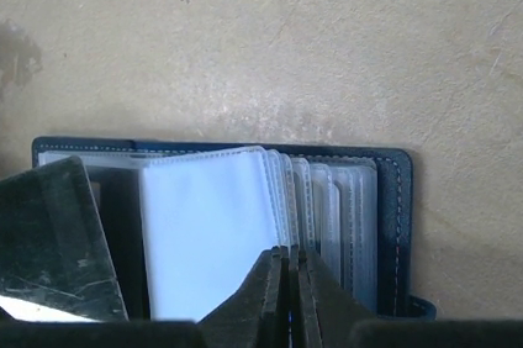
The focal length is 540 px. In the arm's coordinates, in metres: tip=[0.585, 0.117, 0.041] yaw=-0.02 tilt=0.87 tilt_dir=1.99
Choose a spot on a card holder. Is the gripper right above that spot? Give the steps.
Card holder: pixel (399, 304)
Going straight down, the gripper lands at: (326, 253)
Offset right in the image ≈ 0.024 m
Offset up in the image ≈ -0.014 m
Image right, in the arm's axes = (cos(yaw), sin(yaw)) = (cos(-0.02), sin(-0.02)) = (1.000, -0.020)
Image up, in the arm's axes = (-sin(yaw), cos(yaw)) = (0.020, 1.000)
Move = offset right * image right + offset up * image up = 0.024 * (1.000, -0.020) + (-0.014) * (0.020, 1.000) = (0.024, -0.014) m
Goal = tip + move = (0.585, 0.117) + (0.024, -0.014) = (0.609, 0.103) m
Length of the move = sqrt(0.024^2 + (-0.014)^2) = 0.028 m
Lined up (within 0.02 m)? 0.028 >= 0.02, so no
